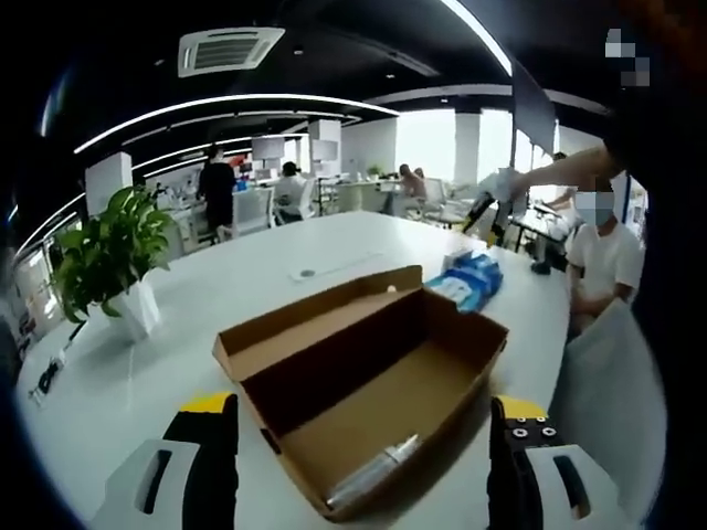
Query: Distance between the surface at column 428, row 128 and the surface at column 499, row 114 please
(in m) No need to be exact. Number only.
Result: 1.6
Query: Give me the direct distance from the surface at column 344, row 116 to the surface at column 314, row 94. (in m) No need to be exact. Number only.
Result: 1.6
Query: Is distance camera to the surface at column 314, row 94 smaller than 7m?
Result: yes
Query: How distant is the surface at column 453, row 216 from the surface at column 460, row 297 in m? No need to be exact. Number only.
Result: 2.7
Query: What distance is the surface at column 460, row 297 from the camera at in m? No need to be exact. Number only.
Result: 0.4
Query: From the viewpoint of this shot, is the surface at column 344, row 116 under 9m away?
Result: yes
